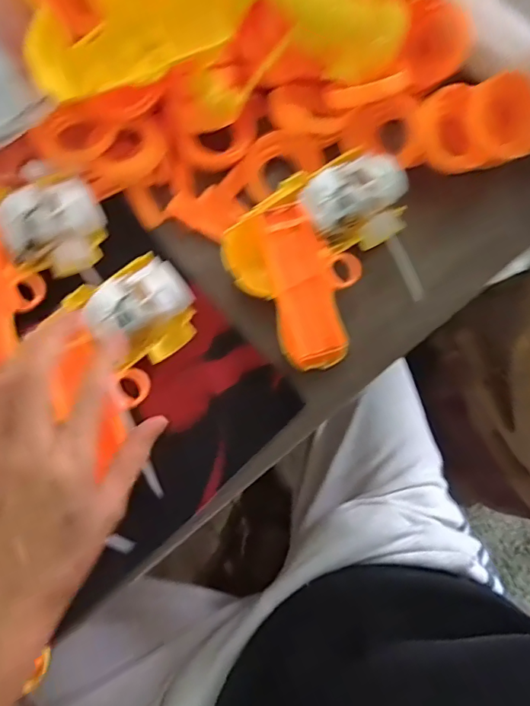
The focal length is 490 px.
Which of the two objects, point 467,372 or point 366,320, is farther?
point 467,372

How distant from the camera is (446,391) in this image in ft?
2.084

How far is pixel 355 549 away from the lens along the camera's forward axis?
1.421 ft

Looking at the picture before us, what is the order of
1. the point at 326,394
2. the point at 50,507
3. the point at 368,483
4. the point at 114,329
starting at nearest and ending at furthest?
the point at 50,507 < the point at 114,329 < the point at 326,394 < the point at 368,483

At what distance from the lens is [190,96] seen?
0.336 meters

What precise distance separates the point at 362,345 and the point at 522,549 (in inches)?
34.21

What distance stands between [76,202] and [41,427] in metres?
0.174

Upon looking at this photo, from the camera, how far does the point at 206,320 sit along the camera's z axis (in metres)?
0.366

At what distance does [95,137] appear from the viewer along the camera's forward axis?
0.356 meters

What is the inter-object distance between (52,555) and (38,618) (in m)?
0.033

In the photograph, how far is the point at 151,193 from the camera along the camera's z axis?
384 mm

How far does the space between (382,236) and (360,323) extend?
2.59 inches

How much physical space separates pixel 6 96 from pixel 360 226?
0.269 metres

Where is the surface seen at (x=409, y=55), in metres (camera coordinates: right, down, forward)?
(0.113, -0.233, 0.373)

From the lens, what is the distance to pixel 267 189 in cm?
38.0

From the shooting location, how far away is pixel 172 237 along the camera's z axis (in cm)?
37.7

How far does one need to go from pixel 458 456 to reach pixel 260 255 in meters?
0.440

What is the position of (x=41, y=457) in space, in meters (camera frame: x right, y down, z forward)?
(-0.112, 0.052, 0.244)

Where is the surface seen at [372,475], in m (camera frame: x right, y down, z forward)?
(0.106, 0.120, 0.489)

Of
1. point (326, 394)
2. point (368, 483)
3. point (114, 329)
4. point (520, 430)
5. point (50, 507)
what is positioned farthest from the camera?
point (520, 430)

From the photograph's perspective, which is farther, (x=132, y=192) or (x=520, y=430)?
(x=520, y=430)

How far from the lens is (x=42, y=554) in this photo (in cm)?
24.4

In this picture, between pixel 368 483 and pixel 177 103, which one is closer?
pixel 177 103
